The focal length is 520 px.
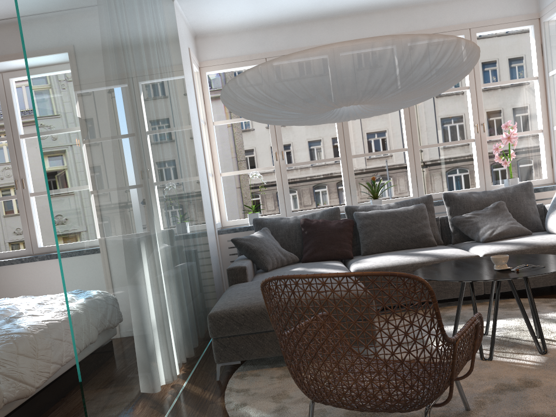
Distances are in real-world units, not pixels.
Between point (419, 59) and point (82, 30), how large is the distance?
148 centimetres

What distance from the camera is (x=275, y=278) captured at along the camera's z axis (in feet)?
6.09

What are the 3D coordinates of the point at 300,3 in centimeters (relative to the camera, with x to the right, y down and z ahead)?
(21, -189, 497)

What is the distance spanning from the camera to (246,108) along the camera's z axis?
9.59 feet

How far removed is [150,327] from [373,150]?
57364mm

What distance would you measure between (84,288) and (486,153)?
4.64 metres

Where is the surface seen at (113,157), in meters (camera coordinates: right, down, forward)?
(-0.73, -0.22, 2.33)

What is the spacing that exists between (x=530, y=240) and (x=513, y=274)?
5.78 feet

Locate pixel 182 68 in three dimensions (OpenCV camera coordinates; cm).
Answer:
(-80, -116, 445)

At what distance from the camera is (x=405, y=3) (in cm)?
535

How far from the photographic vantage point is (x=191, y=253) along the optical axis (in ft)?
12.2

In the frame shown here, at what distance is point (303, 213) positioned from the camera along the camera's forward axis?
5438 mm

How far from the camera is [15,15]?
4395 millimetres

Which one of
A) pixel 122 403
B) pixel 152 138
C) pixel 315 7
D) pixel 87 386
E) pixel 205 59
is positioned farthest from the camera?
pixel 205 59

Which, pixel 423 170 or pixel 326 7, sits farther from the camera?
pixel 423 170

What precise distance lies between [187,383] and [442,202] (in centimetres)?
319

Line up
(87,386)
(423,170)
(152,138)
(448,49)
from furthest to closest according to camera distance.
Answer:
(423,170)
(152,138)
(448,49)
(87,386)

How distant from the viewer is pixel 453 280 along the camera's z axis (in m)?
2.60

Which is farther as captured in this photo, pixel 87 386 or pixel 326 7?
pixel 326 7

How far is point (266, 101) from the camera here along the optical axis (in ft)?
9.03

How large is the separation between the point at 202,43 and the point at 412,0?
2.14 metres

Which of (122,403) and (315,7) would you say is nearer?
(122,403)

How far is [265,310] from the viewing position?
2945mm
